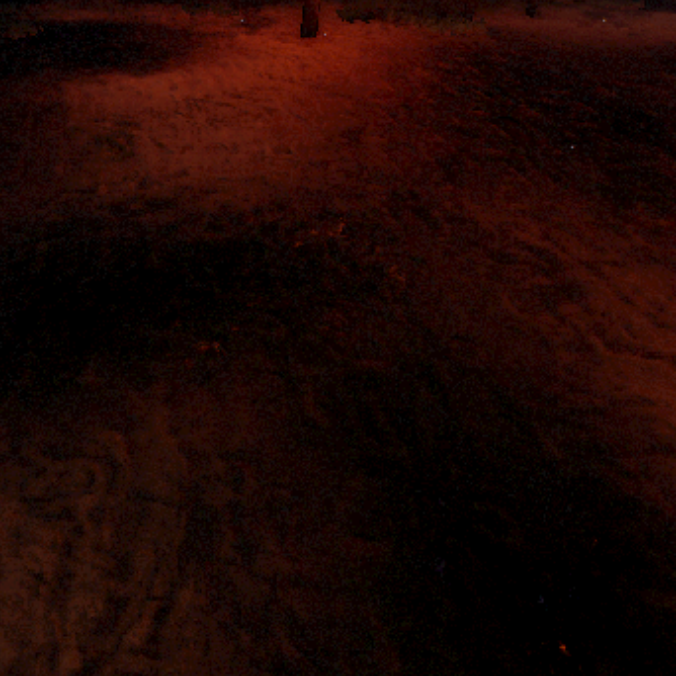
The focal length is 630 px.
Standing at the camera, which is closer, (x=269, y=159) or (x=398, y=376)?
(x=398, y=376)

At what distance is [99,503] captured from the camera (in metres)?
2.21

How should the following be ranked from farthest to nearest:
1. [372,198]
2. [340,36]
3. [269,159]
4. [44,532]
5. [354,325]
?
[340,36], [269,159], [372,198], [354,325], [44,532]

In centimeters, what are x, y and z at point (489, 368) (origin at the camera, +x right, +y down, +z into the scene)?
(69, 14, 314)

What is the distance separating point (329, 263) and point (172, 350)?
1161 mm

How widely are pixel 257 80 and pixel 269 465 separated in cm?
501

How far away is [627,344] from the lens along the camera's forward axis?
11.3 ft

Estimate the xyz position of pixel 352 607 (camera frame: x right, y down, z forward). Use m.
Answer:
(0.03, 0.86, 2.07)

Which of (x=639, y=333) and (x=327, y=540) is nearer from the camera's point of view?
(x=327, y=540)

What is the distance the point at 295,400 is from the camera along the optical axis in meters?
2.77

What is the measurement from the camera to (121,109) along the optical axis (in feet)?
17.4

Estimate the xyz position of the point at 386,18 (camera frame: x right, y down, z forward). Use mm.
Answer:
(634, -4562, 9042)

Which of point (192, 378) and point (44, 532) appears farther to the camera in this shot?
point (192, 378)

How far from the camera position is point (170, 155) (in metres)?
4.64

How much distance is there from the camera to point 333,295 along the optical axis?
3.46 meters

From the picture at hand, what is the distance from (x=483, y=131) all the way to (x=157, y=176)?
3041 millimetres

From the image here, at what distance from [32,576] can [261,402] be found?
1.14 m

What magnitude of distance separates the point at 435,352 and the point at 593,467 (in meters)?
0.85

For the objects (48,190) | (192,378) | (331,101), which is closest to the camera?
(192,378)

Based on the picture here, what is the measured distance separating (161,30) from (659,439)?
23.7ft

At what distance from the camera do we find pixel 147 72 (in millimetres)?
6194

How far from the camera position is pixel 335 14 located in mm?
9098

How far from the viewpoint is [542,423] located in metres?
2.90
